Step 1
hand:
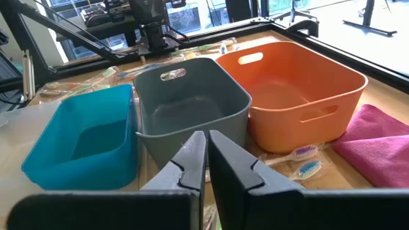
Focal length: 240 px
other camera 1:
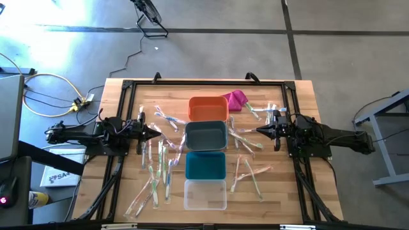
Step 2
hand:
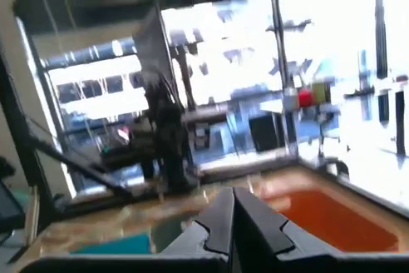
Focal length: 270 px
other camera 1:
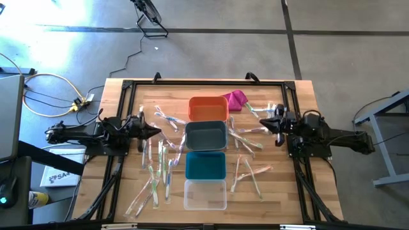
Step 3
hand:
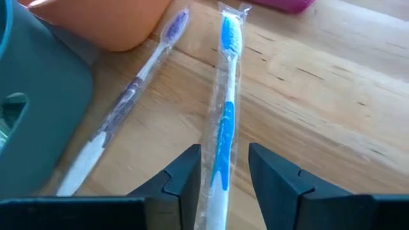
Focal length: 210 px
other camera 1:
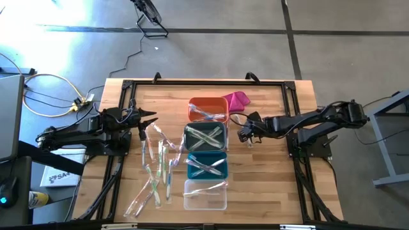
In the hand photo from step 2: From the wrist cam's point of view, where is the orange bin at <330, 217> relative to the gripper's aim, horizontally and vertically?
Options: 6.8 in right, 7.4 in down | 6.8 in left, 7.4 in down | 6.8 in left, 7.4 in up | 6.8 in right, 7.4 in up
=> 6.8 in right, 7.4 in down
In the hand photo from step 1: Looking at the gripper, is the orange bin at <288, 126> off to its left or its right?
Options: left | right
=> right
